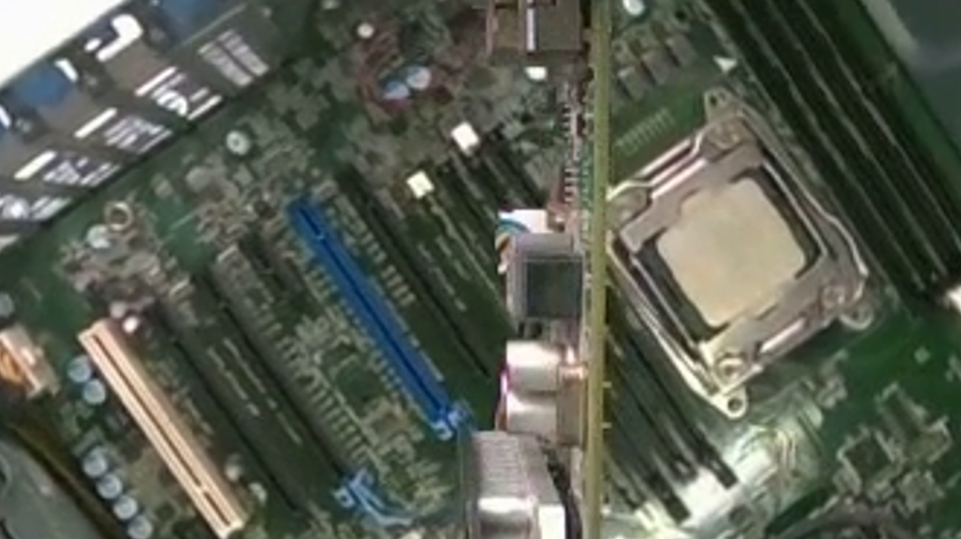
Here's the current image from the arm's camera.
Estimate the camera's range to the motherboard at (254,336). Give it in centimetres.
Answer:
Close to 39.6cm.
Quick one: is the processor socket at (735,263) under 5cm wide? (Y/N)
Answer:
N
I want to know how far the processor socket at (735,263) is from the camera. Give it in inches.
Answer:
Its depth is about 15.9in.
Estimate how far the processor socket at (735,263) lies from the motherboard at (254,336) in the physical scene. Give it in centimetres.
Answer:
Around 17.0cm.
